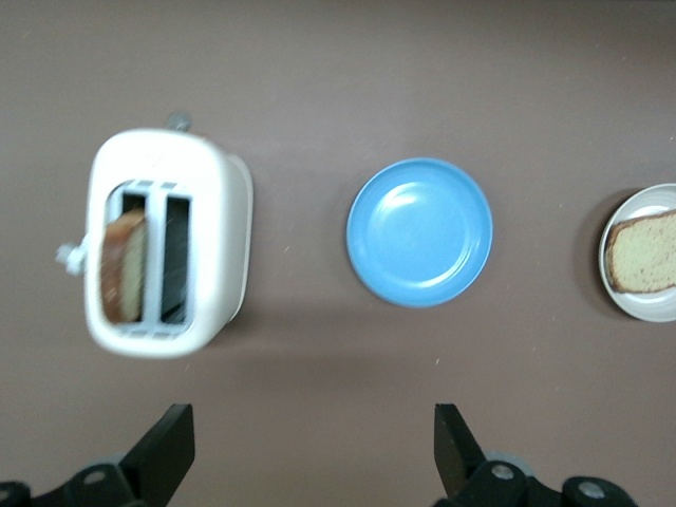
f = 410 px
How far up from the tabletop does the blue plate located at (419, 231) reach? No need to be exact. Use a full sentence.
The blue plate located at (419, 231) rises 2 cm from the tabletop.
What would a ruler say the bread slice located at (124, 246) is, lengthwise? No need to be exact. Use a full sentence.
Taking its longest dimension, the bread slice located at (124, 246) measures about 10 cm.
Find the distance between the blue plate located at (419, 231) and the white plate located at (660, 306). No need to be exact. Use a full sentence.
A string stretched from the blue plate located at (419, 231) to the white plate located at (660, 306) would measure 38 cm.
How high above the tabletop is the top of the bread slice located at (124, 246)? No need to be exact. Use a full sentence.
Measured up from the tabletop, the highest point of the bread slice located at (124, 246) is at 20 cm.
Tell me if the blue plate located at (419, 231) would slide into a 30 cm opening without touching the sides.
Yes.
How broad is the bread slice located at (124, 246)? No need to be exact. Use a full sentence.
From the image, the width of the bread slice located at (124, 246) is estimated at 4 cm.
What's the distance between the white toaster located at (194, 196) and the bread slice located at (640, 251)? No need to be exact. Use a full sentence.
The bread slice located at (640, 251) lies at a distance from the white toaster located at (194, 196) of about 59 cm.
